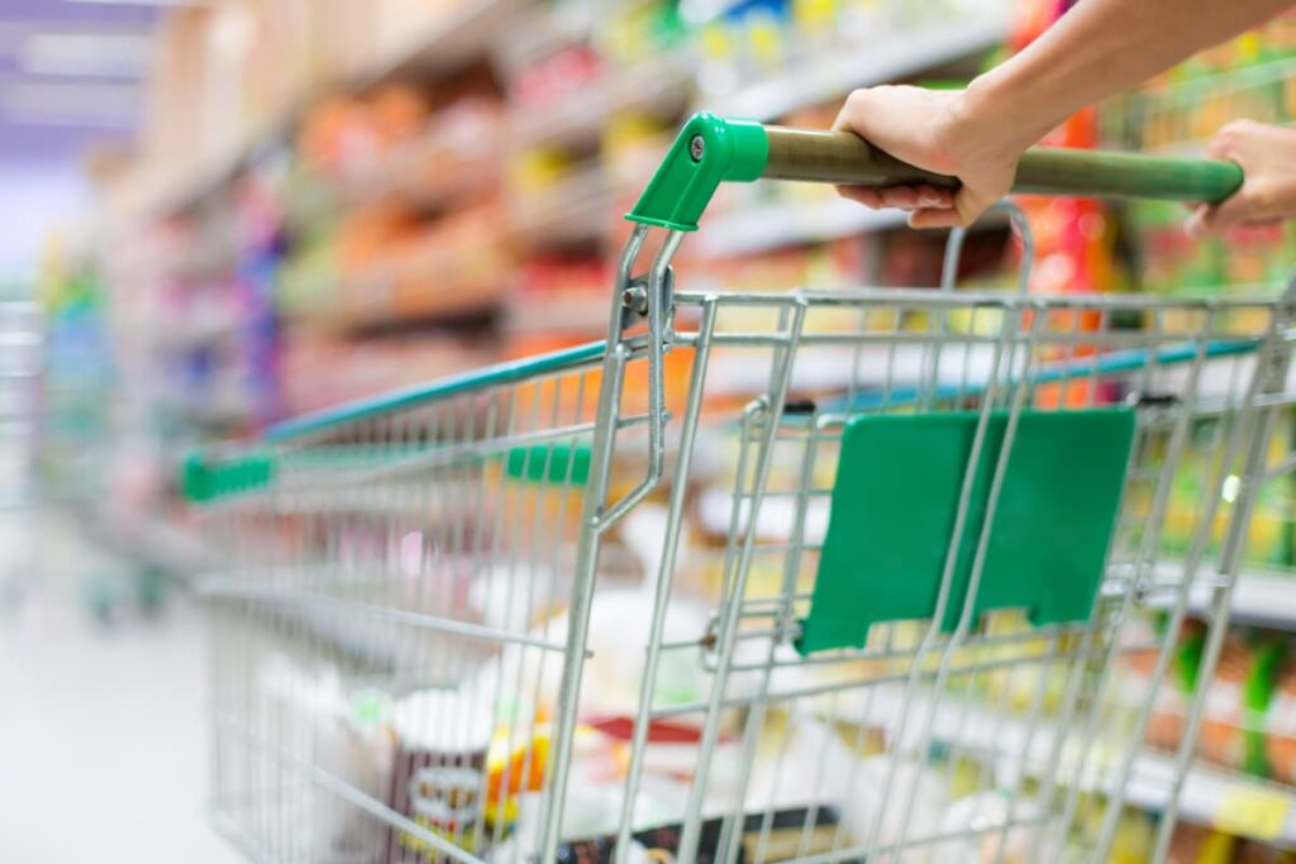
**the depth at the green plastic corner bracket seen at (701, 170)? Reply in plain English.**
About 1.38 metres.

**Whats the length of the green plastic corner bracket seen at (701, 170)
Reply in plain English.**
around 0.11 metres

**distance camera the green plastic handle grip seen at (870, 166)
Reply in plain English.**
1.49 metres.

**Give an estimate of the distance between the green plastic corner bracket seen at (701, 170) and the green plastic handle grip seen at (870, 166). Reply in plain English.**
approx 0.17 metres

